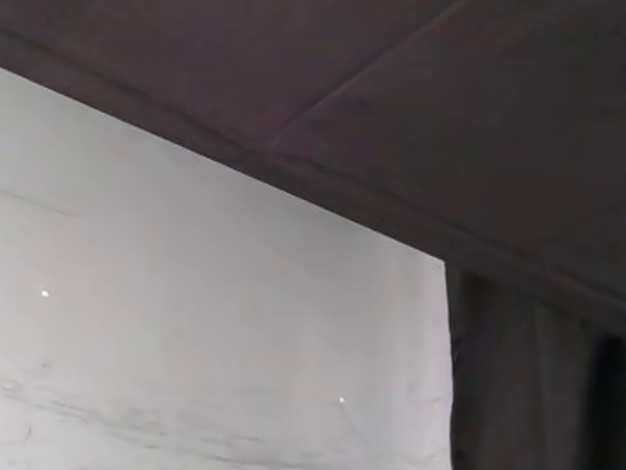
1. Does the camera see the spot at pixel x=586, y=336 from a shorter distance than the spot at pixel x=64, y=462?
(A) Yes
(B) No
B
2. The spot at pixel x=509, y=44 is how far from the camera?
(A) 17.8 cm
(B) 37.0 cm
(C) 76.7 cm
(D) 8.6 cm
B
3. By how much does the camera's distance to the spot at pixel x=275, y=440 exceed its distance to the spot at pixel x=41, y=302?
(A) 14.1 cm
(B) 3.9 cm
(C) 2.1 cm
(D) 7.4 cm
A
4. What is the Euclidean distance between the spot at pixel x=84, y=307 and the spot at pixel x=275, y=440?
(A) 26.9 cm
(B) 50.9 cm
A
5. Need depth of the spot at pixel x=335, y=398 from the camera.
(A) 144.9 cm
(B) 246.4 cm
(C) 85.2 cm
C
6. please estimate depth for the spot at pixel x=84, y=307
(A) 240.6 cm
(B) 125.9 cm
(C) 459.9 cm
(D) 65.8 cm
D
